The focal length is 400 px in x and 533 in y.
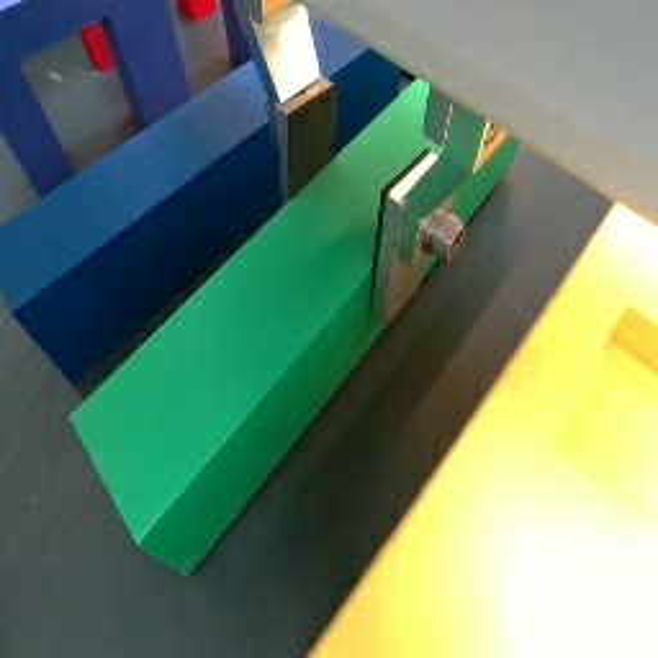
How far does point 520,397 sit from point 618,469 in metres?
0.027

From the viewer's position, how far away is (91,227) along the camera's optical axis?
14.9 cm

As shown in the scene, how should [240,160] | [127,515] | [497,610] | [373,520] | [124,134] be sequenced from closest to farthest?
[497,610] < [127,515] < [373,520] < [240,160] < [124,134]

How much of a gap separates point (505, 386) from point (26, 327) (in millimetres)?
153

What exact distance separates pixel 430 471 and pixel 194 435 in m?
0.081

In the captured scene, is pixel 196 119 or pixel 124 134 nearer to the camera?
pixel 196 119

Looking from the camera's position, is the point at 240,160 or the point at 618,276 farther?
the point at 240,160

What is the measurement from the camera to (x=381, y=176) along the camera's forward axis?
0.139 metres

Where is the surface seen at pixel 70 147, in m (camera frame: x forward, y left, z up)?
(0.235, 0.148, 0.082)

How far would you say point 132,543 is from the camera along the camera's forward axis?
134 mm

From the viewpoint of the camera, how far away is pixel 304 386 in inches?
4.85

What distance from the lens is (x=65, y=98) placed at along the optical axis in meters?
0.259

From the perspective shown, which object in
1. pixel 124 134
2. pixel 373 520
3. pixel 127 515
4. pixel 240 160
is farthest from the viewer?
pixel 124 134

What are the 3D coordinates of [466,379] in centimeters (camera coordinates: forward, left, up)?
(15.4, -5.6, -1.4)

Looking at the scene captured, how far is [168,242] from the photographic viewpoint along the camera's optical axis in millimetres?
164

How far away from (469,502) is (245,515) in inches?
3.17

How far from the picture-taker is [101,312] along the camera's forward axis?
15.7cm

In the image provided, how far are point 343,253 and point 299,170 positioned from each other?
0.118 ft

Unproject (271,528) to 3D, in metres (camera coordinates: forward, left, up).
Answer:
(0.134, 0.017, -0.049)

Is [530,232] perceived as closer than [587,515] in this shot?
No

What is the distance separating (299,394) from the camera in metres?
0.123

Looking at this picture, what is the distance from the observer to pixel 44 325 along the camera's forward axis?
14.3cm

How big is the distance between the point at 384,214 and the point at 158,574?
0.110m
